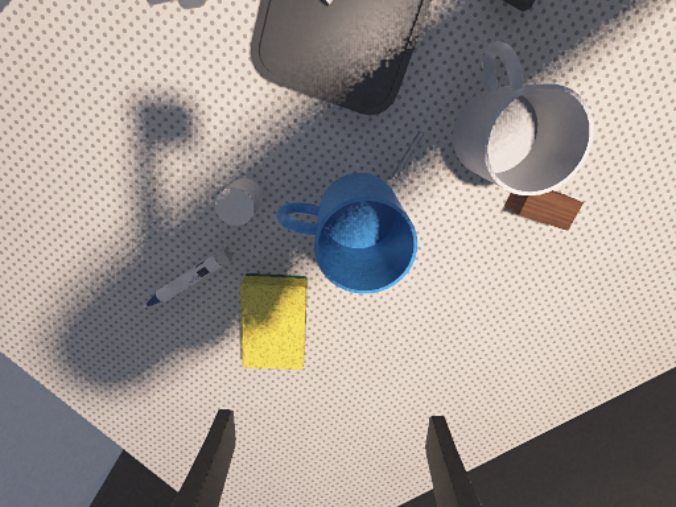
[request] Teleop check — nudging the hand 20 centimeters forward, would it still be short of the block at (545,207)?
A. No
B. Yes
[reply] B. Yes
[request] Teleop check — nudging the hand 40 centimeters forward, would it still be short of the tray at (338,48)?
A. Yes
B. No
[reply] B. No
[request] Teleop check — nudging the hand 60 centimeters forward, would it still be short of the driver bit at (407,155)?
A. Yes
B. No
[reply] B. No
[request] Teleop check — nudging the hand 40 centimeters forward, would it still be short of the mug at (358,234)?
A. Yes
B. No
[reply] B. No
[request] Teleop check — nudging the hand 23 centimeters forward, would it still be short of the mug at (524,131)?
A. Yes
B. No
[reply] A. Yes
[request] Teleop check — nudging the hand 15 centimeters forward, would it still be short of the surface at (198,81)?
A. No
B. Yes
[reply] B. Yes
